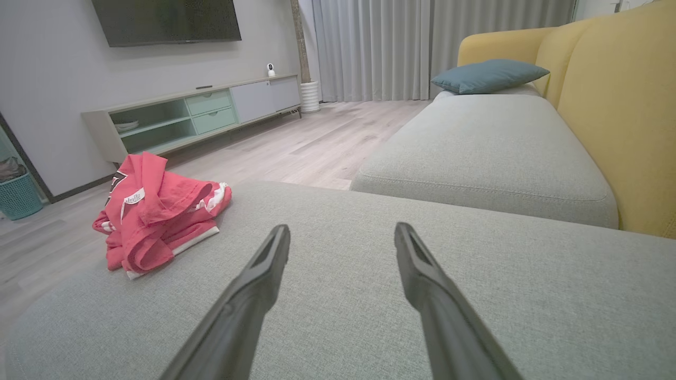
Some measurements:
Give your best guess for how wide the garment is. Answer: 16.6 cm
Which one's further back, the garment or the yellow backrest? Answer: the yellow backrest
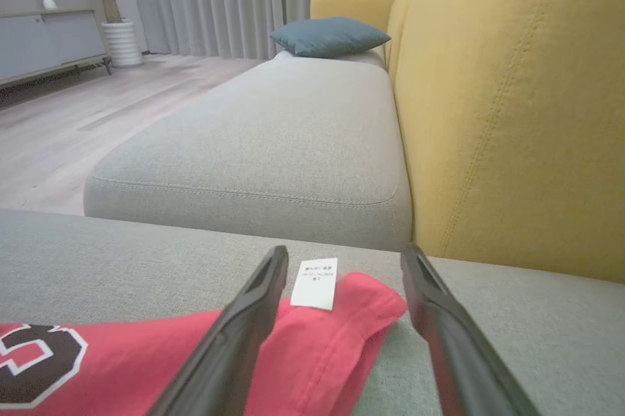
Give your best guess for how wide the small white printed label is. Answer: 2.5 cm
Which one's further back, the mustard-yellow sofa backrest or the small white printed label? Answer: the mustard-yellow sofa backrest
